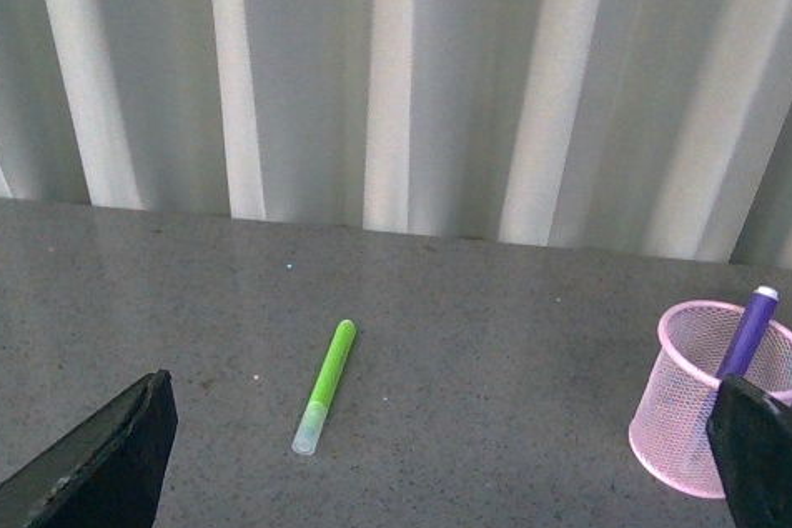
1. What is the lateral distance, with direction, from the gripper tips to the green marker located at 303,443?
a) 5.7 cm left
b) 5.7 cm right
a) 5.7 cm left
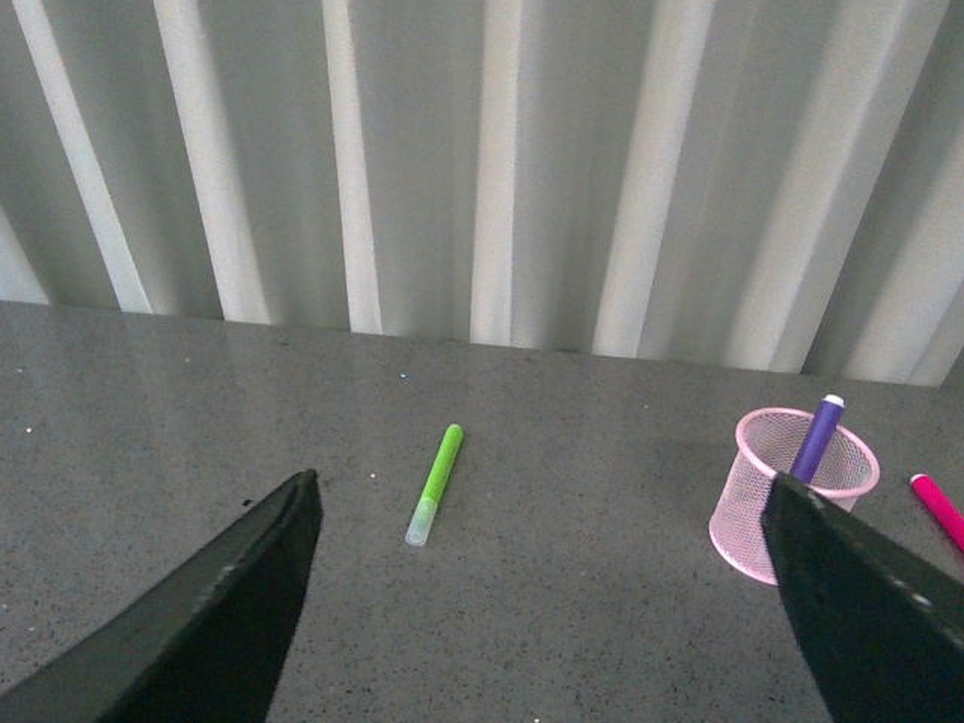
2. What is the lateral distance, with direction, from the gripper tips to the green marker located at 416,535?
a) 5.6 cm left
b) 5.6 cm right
a) 5.6 cm left
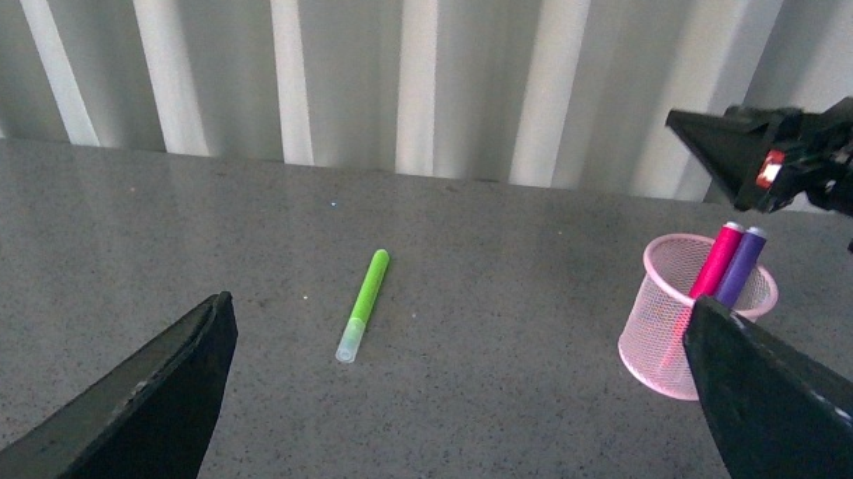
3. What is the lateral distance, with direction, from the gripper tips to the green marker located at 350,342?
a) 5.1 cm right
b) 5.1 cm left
b) 5.1 cm left
